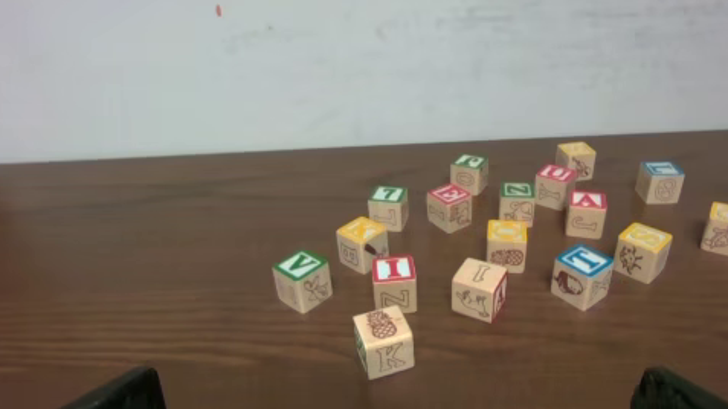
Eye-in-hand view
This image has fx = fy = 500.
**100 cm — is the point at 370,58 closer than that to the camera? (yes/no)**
yes

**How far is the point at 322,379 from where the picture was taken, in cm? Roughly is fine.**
I'd estimate 31 cm.

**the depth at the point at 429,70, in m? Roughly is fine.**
0.58 m, roughly.

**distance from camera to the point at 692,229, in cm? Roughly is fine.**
Roughly 41 cm.

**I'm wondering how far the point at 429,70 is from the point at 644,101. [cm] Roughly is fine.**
roughly 26 cm

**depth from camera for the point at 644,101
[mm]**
About 578 mm.

